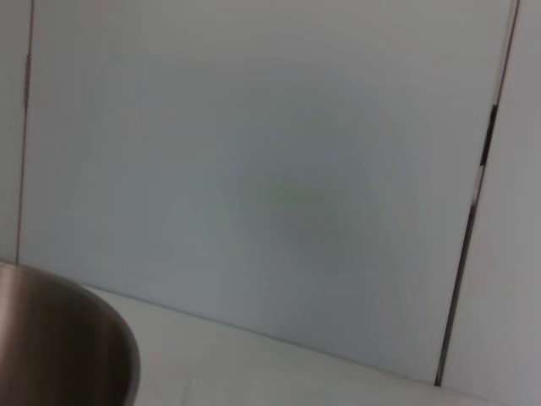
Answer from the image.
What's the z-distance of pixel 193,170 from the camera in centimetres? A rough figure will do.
45
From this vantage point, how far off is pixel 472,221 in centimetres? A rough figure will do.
38
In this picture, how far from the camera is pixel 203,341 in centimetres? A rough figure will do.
44
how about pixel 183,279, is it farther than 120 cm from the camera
nope
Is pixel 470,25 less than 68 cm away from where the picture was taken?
yep
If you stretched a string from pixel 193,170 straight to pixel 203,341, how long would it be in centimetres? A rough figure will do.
15
